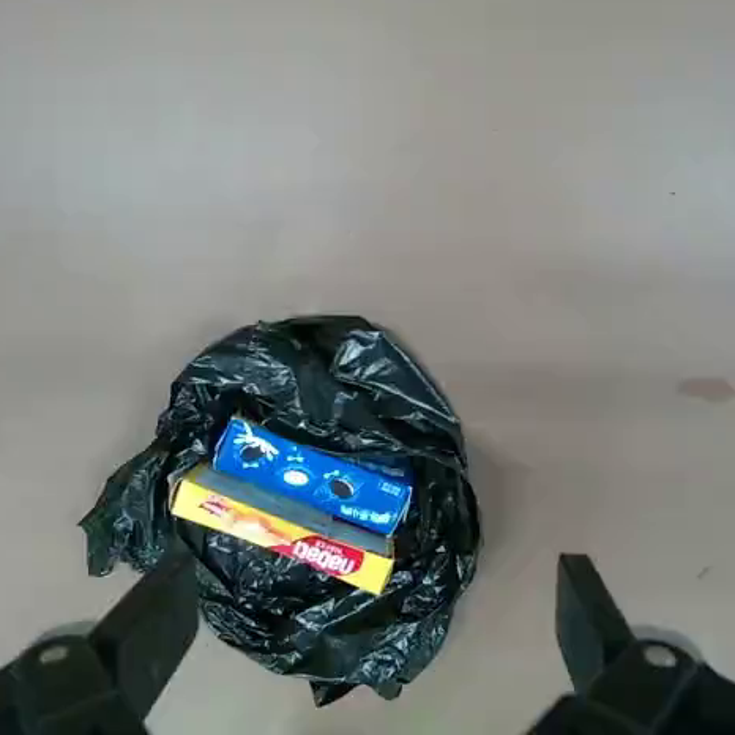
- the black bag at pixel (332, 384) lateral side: left
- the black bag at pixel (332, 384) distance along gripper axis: 0.34 metres
